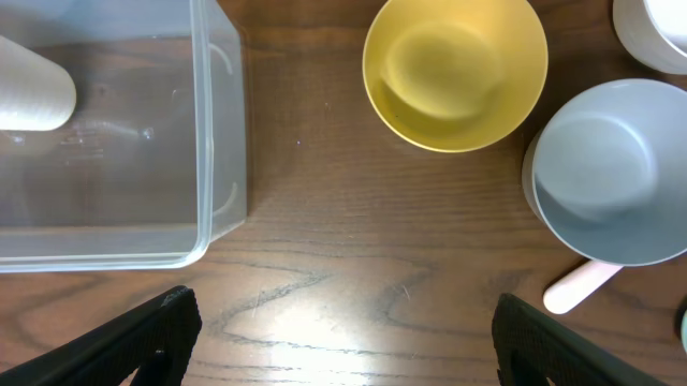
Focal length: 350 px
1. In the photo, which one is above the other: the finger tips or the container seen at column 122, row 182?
The container seen at column 122, row 182 appears above the finger tips in the photo.
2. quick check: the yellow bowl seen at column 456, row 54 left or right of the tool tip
right
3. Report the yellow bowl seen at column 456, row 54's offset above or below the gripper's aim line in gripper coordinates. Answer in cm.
The gripper should go 5.6 centimetres up.
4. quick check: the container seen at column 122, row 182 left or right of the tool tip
left
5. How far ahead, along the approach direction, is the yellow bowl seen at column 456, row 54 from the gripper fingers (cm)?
The yellow bowl seen at column 456, row 54 is 21.6 centimetres ahead.
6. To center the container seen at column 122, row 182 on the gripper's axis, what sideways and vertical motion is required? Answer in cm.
It's 18.7 centimetres left and 4.5 centimetres down.
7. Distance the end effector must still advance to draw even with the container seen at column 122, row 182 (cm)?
About 19.8 centimetres along the axis.
